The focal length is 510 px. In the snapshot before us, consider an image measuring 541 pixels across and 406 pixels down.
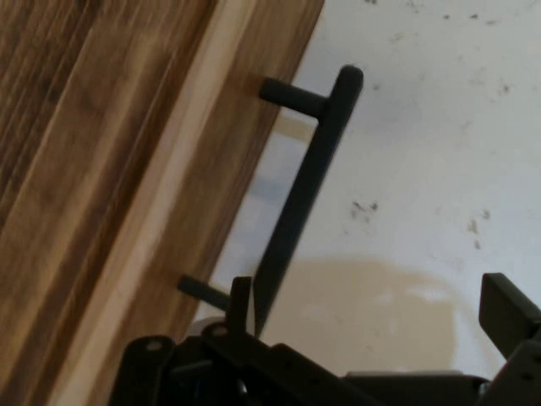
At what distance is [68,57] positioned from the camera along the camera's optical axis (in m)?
0.26

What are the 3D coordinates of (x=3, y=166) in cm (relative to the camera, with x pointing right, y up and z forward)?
(-13.2, 1.8, 25.6)

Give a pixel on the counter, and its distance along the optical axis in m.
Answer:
[439,127], 0.350 m

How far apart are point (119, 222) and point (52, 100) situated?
6.9 cm

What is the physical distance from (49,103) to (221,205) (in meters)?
0.11

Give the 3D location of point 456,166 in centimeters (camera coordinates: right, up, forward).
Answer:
(12.3, 2.4, 34.3)

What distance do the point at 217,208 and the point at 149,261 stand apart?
0.237ft

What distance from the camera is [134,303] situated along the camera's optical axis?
0.26 metres

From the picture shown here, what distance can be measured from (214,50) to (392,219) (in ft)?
0.55

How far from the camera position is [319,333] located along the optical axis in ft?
1.13

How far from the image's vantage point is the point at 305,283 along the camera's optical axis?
1.153 feet

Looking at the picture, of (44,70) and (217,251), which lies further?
(217,251)

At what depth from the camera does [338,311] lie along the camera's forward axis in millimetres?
343

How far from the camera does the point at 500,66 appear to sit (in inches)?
13.69

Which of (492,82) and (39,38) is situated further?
(492,82)

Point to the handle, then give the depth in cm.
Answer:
[308,182], 29.1 cm

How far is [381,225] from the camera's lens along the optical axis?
347mm

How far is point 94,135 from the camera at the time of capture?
0.25 m

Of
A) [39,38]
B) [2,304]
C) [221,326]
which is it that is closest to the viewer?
[221,326]
